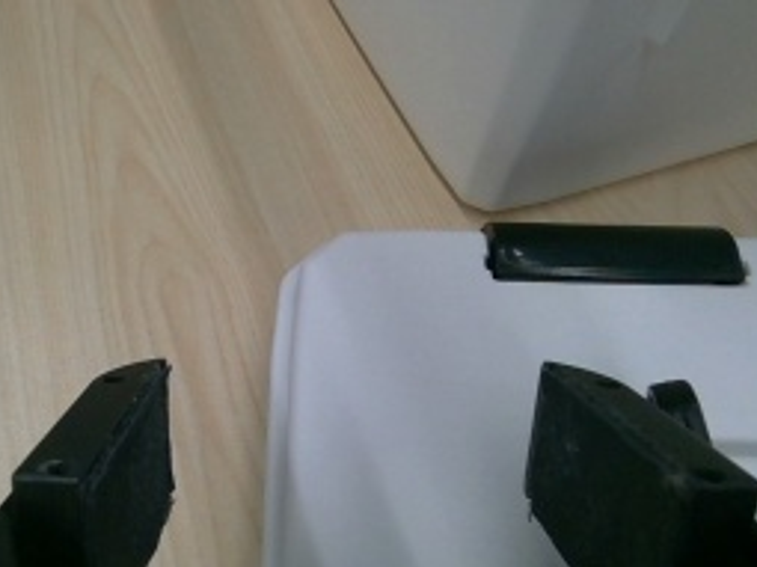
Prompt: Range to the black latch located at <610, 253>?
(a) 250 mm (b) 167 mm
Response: b

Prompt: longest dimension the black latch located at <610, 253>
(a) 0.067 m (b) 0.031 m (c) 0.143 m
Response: a

